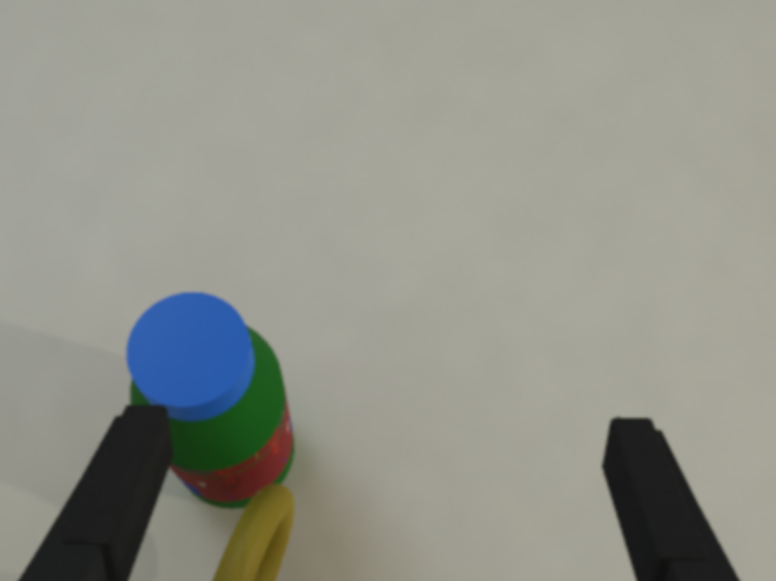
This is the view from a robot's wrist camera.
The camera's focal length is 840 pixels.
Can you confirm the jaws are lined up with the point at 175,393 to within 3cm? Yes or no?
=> no
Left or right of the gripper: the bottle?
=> left
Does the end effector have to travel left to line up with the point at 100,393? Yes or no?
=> yes
